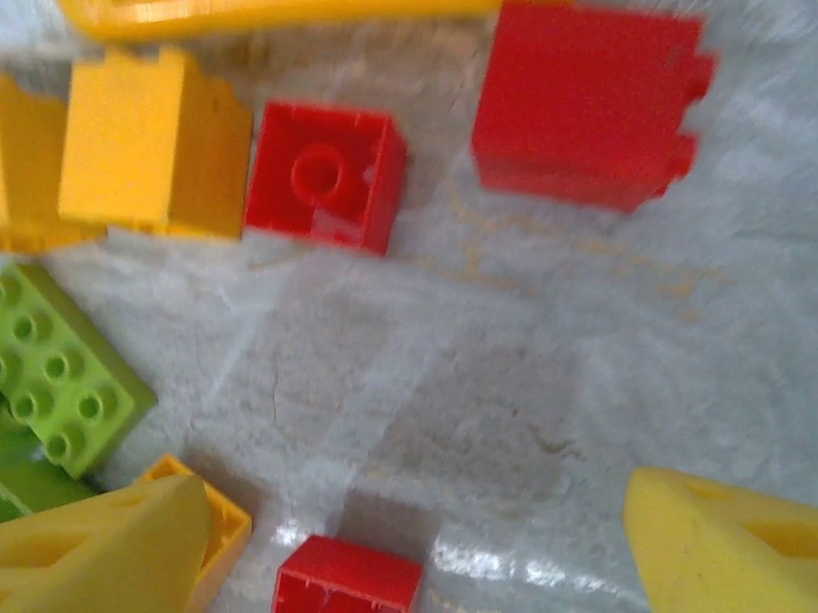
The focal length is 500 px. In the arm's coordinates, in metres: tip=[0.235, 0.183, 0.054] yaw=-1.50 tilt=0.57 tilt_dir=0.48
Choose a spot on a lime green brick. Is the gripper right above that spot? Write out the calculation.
Lime green brick: at (69, 388)
Going straight down, the gripper lands at: (451, 451)
Gap right in the image ≈ -0.109 m
Gap up in the image ≈ 0.017 m
Image right, in the arm's axes = (cos(yaw), sin(yaw)) = (cos(-1.50), sin(-1.50)) = (0.071, -0.997)
Image up, in the arm's axes = (-sin(yaw), cos(yaw)) = (0.997, 0.071)
Move = gap right × image right + gap up × image up = -0.109 × (0.071, -0.997) + 0.017 × (0.997, 0.071) = (0.009, 0.110) m
Goal = tip + move = (0.235, 0.183) + (0.009, 0.110) = (0.244, 0.293) m
Length of the move = √(0.009² + 0.110²) = 0.110 m
Lined up (within 0.02 m)? 0.110 ≥ 0.02, so no
